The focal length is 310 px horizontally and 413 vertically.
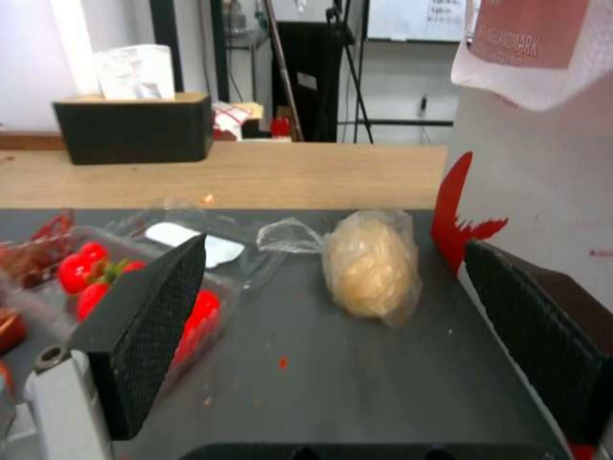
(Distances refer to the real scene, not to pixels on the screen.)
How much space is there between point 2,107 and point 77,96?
0.15 m

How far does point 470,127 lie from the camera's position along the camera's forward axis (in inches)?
10.84

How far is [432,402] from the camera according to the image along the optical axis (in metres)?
0.21

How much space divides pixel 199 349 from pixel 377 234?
16.0 centimetres

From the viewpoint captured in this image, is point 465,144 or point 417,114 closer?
point 465,144

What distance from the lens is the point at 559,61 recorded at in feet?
0.55

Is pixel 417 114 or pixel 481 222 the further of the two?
pixel 417 114

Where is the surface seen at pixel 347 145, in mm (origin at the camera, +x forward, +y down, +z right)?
(617, -126, 78)

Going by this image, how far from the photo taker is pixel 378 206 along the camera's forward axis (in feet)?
1.41

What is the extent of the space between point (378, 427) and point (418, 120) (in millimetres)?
2648

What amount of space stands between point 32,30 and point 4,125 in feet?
0.54

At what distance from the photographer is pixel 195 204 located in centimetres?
41.5

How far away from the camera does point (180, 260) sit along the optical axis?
0.321ft

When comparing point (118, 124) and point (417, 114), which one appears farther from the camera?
point (417, 114)

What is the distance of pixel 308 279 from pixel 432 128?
259.2 centimetres

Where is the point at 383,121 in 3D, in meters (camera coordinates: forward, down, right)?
(2.536, -0.662, 0.619)

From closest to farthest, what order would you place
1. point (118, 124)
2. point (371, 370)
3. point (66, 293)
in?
point (371, 370)
point (66, 293)
point (118, 124)

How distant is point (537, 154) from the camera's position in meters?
0.19

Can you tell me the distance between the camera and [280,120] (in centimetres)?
243.0

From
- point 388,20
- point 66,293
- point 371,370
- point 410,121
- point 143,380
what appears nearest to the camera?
point 143,380

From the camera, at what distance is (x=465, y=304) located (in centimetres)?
28.8

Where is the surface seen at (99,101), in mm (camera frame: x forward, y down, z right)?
(491, -154, -333)

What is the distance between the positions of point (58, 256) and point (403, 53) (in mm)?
2510
